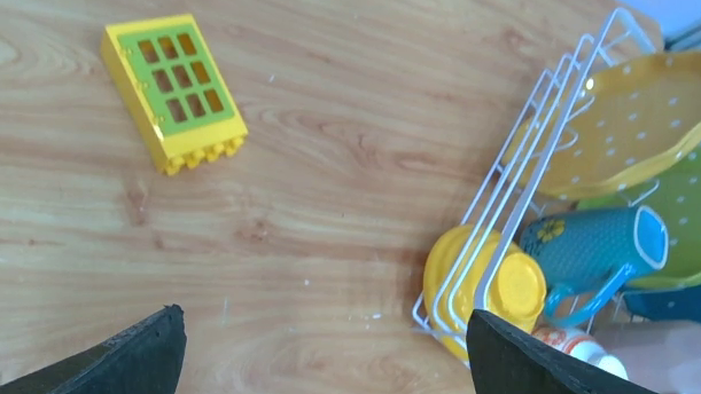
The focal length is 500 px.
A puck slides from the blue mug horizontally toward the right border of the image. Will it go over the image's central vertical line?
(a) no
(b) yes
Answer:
(a)
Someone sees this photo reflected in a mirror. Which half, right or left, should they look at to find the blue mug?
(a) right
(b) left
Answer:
(b)
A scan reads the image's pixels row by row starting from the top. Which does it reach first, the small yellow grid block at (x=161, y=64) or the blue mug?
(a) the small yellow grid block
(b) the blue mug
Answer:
(a)
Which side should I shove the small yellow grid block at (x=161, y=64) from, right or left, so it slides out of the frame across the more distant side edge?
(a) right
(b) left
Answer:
(b)
